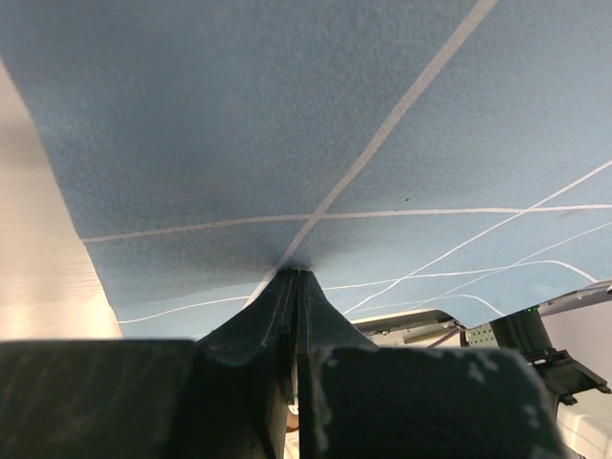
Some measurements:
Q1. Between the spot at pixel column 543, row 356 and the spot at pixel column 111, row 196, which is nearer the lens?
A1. spot at pixel column 111, row 196

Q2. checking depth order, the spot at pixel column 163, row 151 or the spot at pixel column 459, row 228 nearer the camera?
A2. spot at pixel column 163, row 151

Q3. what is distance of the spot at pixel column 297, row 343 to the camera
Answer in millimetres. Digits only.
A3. 79

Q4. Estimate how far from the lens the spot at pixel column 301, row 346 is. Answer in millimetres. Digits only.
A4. 76

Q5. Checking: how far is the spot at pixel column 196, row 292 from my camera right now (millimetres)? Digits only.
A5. 163

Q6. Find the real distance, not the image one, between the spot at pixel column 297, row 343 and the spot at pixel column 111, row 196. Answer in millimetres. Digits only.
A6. 63

